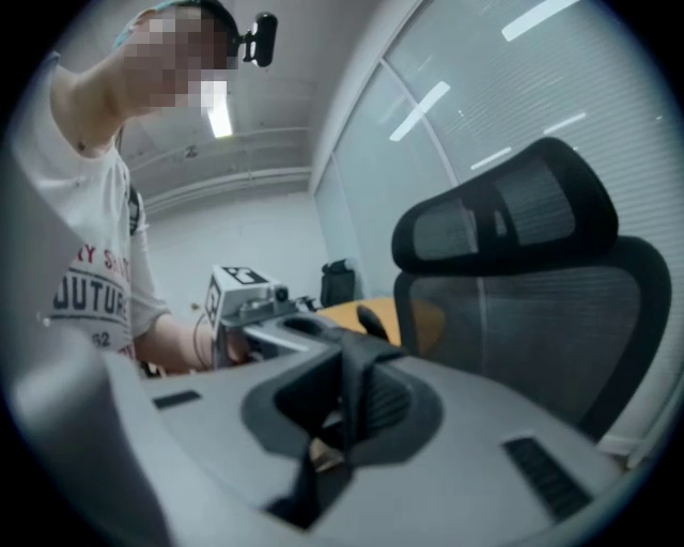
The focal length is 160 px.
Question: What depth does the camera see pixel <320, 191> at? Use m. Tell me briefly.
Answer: 2.34 m or so.

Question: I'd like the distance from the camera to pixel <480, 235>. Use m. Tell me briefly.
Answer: 0.22 m.

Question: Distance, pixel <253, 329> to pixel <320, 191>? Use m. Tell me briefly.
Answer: They're about 2.55 m apart.

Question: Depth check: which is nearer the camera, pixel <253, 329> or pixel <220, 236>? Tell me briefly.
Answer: It looks like pixel <253, 329> is nearer.

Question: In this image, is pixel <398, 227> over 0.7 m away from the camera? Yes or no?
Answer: no

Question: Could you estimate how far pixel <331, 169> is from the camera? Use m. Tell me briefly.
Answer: I'd say 1.76 m.

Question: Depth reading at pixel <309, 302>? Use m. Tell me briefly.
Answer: Roughly 2.61 m.

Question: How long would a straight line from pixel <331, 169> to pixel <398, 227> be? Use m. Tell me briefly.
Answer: Estimated: 1.83 m.

